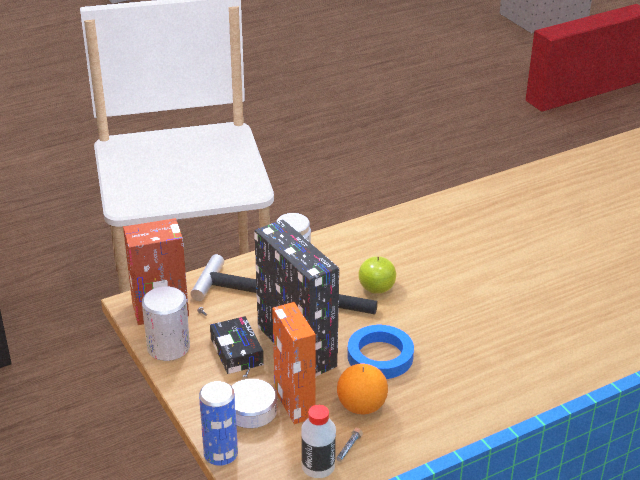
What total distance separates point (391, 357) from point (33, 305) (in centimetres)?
164.3

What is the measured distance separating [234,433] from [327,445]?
144 mm

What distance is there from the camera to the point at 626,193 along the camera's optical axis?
2.342m

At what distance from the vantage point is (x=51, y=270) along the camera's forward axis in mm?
3398

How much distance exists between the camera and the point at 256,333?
1976 mm

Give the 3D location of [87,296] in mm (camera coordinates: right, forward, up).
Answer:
(-683, 3298, -166)

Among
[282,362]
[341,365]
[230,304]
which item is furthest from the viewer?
[230,304]

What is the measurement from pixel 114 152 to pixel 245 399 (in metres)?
1.445

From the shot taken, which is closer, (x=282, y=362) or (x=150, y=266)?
(x=282, y=362)

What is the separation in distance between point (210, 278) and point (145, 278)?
164mm

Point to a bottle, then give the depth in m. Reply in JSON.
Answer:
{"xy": [318, 443], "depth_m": 1.661}

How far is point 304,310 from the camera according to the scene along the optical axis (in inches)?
71.12

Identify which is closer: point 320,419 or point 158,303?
point 320,419

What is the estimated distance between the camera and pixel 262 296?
1.927 metres

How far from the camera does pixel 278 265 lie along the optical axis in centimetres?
183.2

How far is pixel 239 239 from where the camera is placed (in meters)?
3.436

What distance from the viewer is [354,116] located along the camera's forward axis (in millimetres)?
4163

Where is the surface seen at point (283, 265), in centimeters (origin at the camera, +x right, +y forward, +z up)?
(-5.9, 181.6, -4.1)
